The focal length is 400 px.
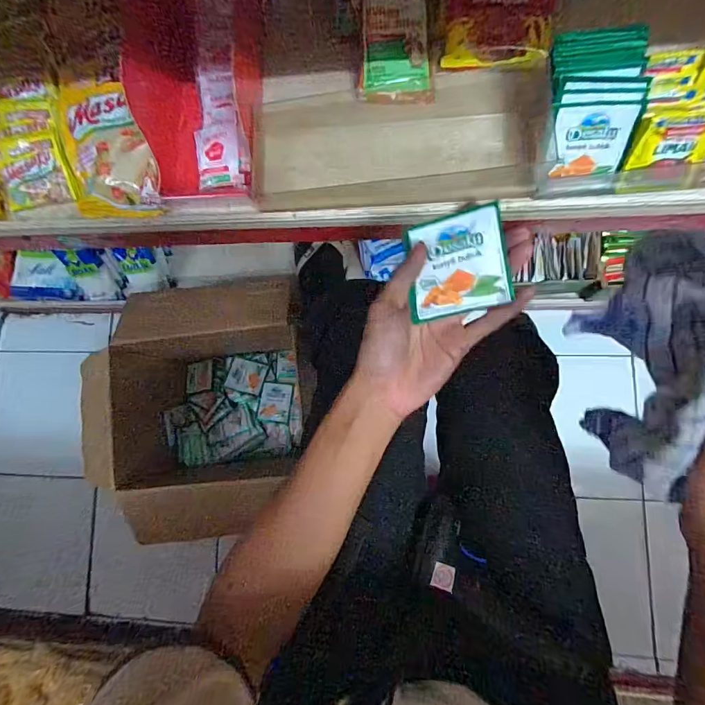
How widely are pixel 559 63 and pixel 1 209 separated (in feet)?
2.121

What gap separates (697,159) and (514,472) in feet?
1.157

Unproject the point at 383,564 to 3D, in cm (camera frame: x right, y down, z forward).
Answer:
(2.8, 19.3, 37.0)

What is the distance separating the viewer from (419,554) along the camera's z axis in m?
0.379

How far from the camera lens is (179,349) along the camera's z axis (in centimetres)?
84.5

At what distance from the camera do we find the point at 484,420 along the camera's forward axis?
425mm

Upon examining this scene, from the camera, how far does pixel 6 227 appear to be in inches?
19.91

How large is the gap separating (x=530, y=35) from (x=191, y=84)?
39.4 cm

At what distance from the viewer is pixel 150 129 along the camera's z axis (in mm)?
424

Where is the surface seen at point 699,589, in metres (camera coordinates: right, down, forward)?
(0.240, 0.165, 0.293)

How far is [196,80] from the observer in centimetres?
46.6

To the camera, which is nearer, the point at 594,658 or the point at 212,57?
the point at 594,658

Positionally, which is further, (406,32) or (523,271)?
(523,271)

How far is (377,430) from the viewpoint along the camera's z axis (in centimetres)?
33.1

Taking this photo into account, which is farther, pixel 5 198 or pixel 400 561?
pixel 5 198

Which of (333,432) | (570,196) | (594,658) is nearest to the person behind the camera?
(333,432)

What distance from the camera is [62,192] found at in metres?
0.468

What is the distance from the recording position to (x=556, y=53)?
38.0 centimetres

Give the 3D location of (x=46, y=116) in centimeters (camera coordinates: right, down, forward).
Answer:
(-35.7, -27.5, 45.4)

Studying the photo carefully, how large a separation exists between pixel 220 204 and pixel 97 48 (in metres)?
0.231

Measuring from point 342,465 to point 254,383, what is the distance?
58.7 cm

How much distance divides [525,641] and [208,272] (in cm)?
86.6

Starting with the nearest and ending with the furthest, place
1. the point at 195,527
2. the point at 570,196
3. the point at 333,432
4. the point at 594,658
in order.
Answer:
the point at 333,432 → the point at 594,658 → the point at 570,196 → the point at 195,527
